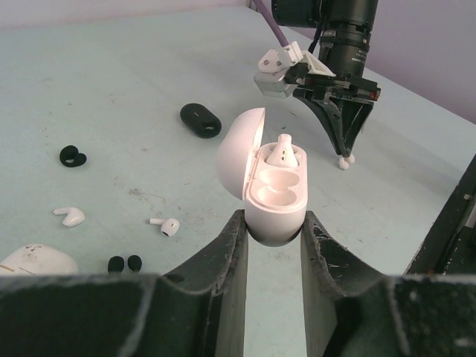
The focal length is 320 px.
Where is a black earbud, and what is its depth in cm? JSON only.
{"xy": [73, 157], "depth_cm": 35.5}
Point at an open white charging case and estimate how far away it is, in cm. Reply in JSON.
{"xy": [274, 197], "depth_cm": 12.6}
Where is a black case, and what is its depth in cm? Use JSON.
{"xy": [200, 120], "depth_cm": 42.5}
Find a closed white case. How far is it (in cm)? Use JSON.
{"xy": [33, 260], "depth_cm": 24.6}
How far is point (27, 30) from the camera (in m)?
0.55
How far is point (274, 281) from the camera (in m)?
0.30
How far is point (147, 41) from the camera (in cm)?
60.8
